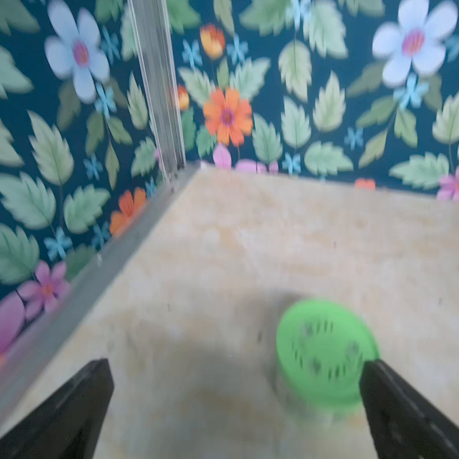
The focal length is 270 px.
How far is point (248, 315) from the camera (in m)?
0.261
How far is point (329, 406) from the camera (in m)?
0.158
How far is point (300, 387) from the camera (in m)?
0.165
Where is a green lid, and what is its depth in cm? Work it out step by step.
Pixel: (325, 341)
Edge pixels: (305, 401), (342, 307)
Size in the image = sqrt((342 - 305)^2 + (401 - 307)^2) = 101 px
Physical size ≈ 7.4 cm
Distance from the camera = focal length * physical size / size in the image = 270 * 7.4 / 101 = 19.8 cm
